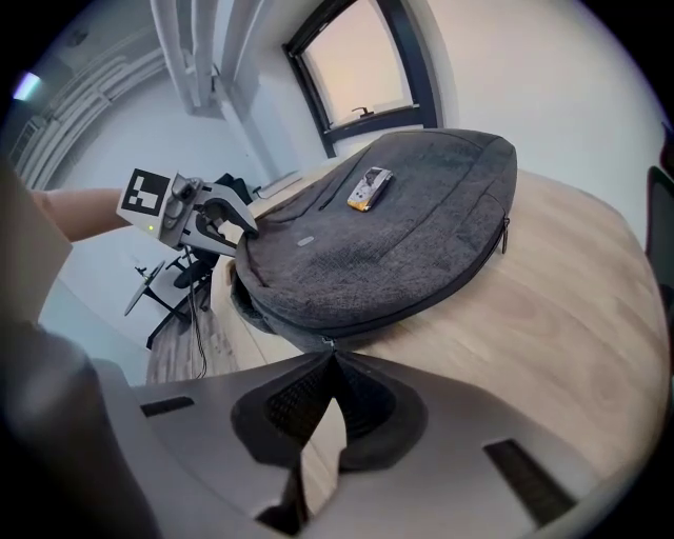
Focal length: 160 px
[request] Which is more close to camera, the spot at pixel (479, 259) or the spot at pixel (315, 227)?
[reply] The spot at pixel (479, 259).
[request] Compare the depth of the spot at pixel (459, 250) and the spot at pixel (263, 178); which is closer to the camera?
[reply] The spot at pixel (459, 250).
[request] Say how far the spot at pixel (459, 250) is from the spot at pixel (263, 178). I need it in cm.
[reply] ~208.7 centimetres.
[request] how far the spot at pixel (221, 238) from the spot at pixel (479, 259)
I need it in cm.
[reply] ~29.1 centimetres.
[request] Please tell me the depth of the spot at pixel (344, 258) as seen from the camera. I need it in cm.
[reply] ~14.7 centimetres.
